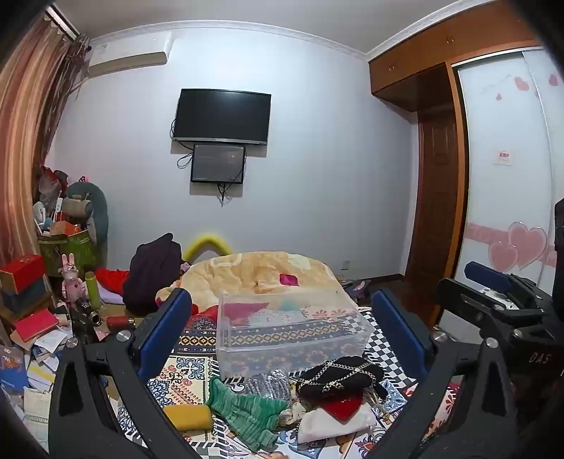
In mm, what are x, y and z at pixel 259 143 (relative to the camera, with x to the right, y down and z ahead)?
(-173, -638, 1548)

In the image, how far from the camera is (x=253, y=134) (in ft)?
4.987

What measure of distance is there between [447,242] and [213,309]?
212.0 centimetres

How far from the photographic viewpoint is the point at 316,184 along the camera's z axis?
180.8 cm

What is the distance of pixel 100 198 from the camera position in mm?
1236

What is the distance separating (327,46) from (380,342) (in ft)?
7.889

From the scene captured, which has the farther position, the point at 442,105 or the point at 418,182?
the point at 418,182

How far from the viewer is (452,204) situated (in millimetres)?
1605

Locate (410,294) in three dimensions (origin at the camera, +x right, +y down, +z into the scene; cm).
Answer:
(137.8, 71.0, 195.7)

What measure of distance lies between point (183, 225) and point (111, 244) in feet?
2.263

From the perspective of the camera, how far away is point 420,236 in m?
2.043

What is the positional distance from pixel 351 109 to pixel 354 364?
6.859 feet

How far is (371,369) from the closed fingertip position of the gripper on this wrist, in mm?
225

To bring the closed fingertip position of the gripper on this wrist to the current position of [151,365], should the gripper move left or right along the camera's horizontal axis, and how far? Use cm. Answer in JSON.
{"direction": "left", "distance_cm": 5.2}

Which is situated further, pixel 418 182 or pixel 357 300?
pixel 418 182

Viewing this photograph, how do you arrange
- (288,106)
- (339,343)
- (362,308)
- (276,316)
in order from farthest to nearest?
(288,106), (362,308), (276,316), (339,343)

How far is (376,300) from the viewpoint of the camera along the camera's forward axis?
99 millimetres

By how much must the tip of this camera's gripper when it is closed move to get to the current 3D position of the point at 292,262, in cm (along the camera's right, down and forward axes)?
(4.7, 12.6, 88.8)

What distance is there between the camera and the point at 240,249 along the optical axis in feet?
5.667

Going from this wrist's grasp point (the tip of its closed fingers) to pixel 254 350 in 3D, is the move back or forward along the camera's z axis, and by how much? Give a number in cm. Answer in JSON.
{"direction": "forward", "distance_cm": 13.5}

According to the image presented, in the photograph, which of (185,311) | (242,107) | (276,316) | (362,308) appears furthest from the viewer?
(242,107)

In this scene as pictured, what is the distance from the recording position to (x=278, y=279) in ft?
3.002

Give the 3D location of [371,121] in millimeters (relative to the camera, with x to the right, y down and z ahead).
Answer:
(895, -1062, 1857)

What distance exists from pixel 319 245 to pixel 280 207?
50.5 cm

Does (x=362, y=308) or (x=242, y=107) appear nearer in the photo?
(x=362, y=308)

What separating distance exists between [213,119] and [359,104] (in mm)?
1385

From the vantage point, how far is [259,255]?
101.3cm
